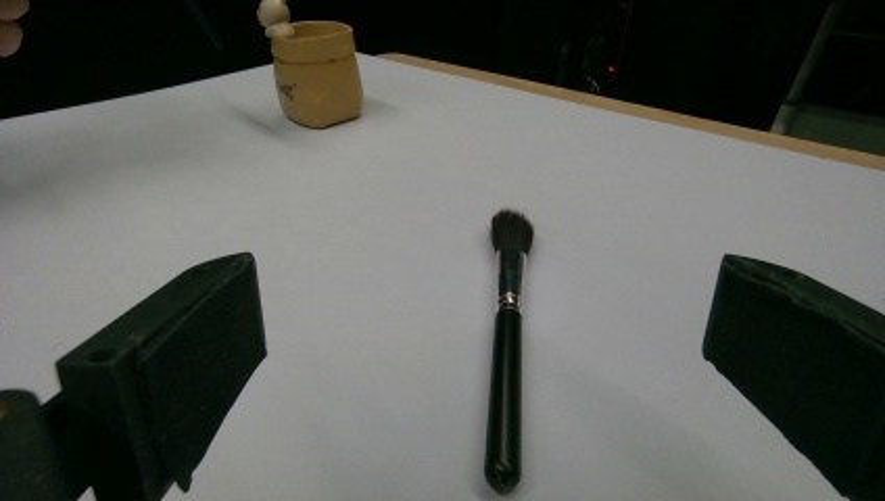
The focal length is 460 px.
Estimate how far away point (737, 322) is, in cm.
8.5
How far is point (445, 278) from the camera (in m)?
0.231
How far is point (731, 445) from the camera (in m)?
0.154
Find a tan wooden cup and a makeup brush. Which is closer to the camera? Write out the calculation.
Tan wooden cup: at (314, 55), depth ~ 37.4 cm
Makeup brush: at (512, 226), depth ~ 23.8 cm
Compare the depths: 23.8 < 37.4
Closer to the camera: makeup brush
